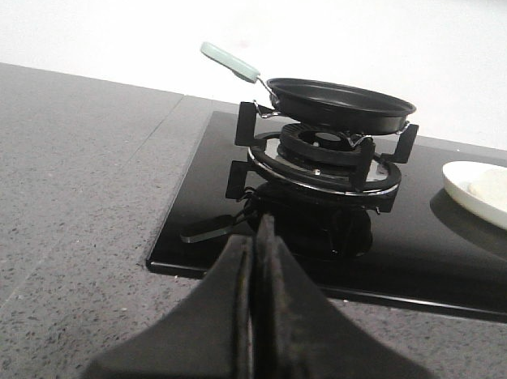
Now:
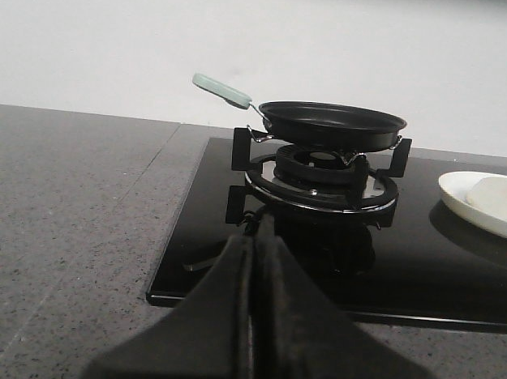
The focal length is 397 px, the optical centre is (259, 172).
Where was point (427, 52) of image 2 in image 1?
[439, 38]
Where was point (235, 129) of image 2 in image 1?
[241, 104]
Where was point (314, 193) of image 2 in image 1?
[317, 173]
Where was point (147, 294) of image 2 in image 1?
[146, 261]
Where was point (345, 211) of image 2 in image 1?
[347, 193]
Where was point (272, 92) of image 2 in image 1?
[279, 69]
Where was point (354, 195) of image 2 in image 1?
[358, 178]
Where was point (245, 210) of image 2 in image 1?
[246, 186]
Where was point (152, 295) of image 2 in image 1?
[151, 262]
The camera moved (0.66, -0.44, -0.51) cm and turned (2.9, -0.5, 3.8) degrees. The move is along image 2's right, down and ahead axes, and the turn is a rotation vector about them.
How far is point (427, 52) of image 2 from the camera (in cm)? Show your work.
In image 1: (439, 38)
Lens distortion: small
Corrected for the turn = (439, 38) rotated by (-2.9, 0.5, -3.8) degrees = (432, 48)
Disparity in x = 432 - 427 = 5 px, too small to triangulate
Depth ≈ 69.8 cm
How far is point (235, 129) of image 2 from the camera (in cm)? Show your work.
In image 1: (241, 104)
Lens distortion: small
Corrected for the turn = (241, 104) rotated by (-2.9, 0.5, -3.8) degrees = (241, 126)
Disparity in x = 241 - 235 = 6 px, too small to triangulate
Depth ≈ 42.9 cm
